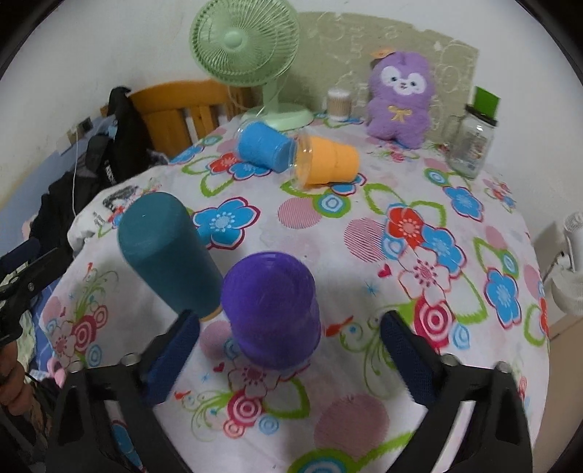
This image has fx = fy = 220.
the cotton-swab container at pixel (339, 104)/the floral tablecloth at pixel (401, 204) farther from lens: The cotton-swab container.
the teal cup at pixel (168, 255)/the purple plush toy at pixel (399, 95) farther from lens: The purple plush toy.
point (436, 179)/the orange cup at pixel (326, 160) farther from lens: Point (436, 179).
